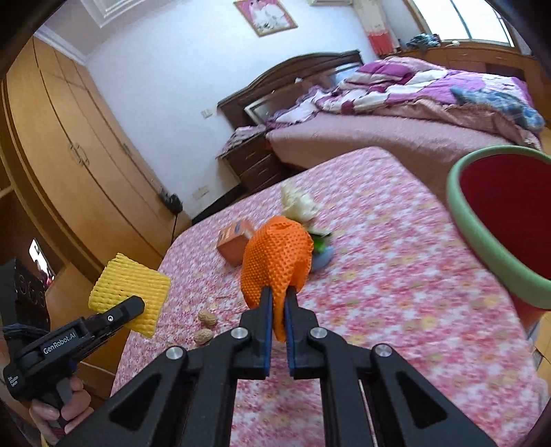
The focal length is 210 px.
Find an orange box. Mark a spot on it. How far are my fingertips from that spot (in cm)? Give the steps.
Where the fingertips would meet: pixel (278, 296), depth ≈ 12.9 cm
Orange box: pixel (236, 235), depth ≈ 28.7 cm
Ahead = object depth − fingertip depth = 28.7 − 12.9 = 15.8 cm
Right of the fingertips ≈ -5.6 cm
Down from the fingertips ≈ -4.2 cm
Straight-line distance = √(ahead² + right² + down²) = √(15.8² + (-5.6)² + (-4.2)²) = 17.3 cm
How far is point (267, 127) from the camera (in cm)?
181.2
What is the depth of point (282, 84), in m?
1.834
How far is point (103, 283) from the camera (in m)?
0.151
